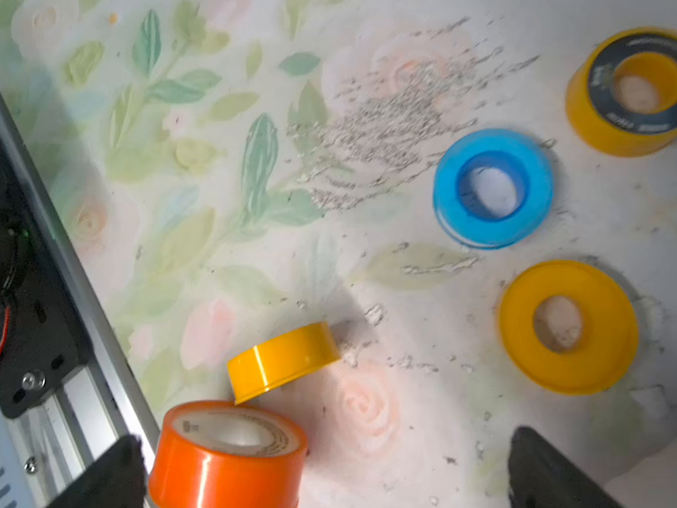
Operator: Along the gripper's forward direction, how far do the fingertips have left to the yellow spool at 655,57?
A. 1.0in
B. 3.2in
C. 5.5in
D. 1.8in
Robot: C
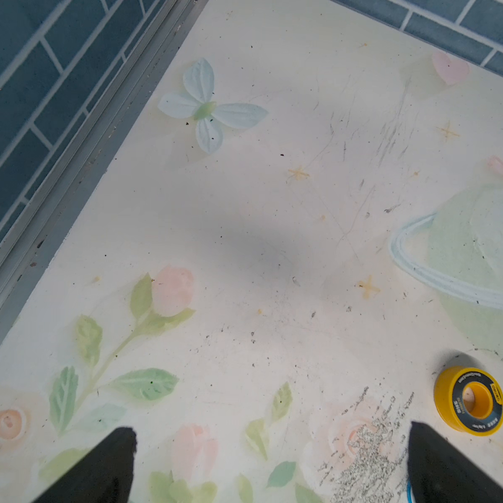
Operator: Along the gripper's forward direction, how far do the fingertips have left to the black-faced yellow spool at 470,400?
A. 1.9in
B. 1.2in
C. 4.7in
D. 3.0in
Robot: C
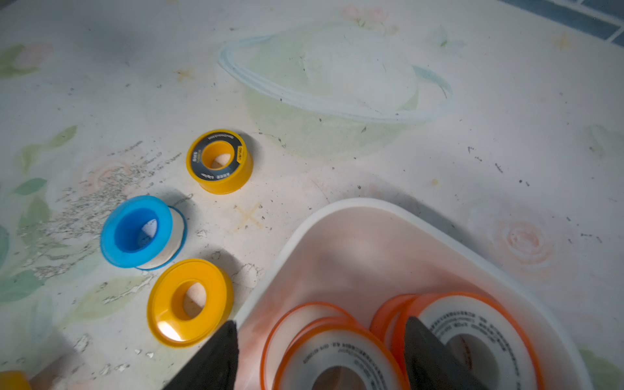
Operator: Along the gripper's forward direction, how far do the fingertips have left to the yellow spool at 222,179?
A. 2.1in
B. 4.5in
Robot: B
